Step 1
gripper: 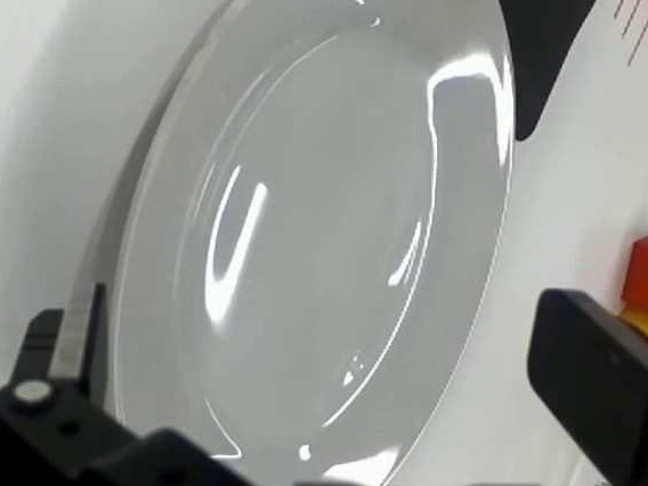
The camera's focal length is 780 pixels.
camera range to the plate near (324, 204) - 29.6 cm.
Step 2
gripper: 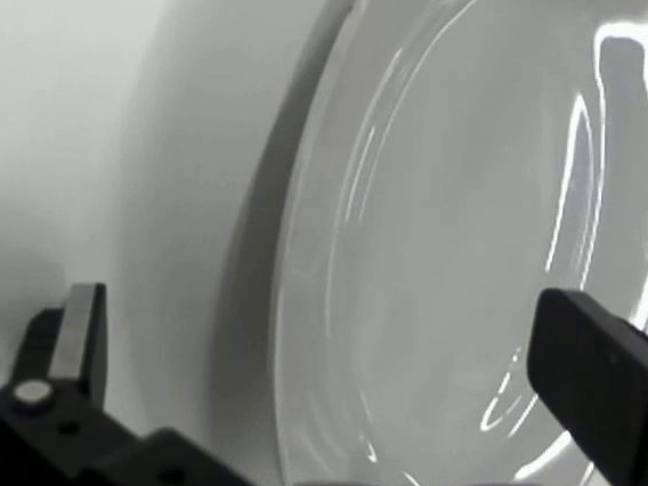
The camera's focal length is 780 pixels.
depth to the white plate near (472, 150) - 24.9 cm.
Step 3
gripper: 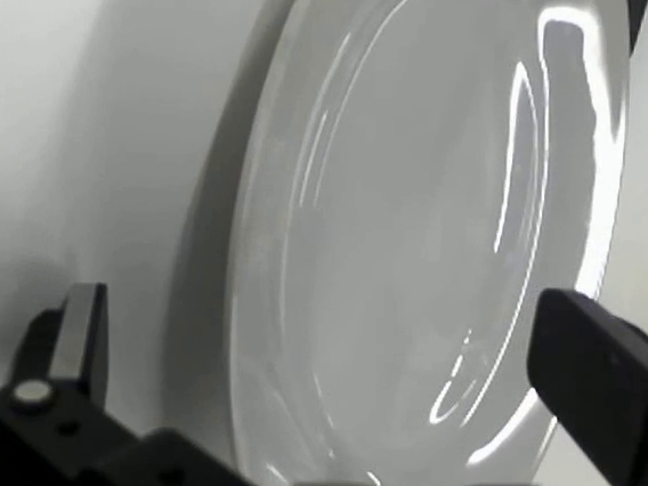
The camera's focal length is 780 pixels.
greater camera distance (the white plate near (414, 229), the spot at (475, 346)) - The spot at (475, 346).
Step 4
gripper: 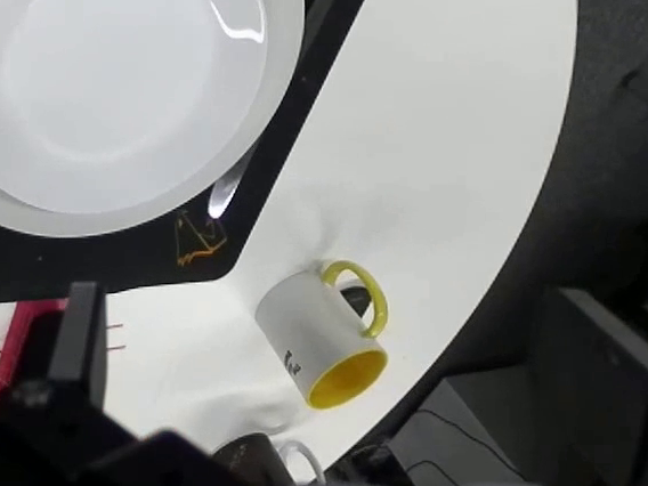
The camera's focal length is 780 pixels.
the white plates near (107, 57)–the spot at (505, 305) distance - 261.5 cm.
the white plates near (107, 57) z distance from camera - 44.2 cm.
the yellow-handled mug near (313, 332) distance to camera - 68.5 cm.
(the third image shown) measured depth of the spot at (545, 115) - 30.8 cm.
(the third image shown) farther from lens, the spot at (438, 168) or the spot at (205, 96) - The spot at (438, 168).
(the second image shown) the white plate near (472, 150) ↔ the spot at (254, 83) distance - 9.2 cm.
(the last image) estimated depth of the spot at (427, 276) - 85.6 cm.
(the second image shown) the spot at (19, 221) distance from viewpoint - 13.9 cm.
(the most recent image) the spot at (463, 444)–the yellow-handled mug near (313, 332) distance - 234.0 cm.
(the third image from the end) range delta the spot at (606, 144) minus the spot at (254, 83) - 13.6 cm.
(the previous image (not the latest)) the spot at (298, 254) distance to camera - 20.0 cm.
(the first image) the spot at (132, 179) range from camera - 22.2 cm.
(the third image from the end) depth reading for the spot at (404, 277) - 23.4 cm.
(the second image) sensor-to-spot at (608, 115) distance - 31.2 cm.
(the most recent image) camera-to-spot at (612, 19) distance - 206.0 cm.
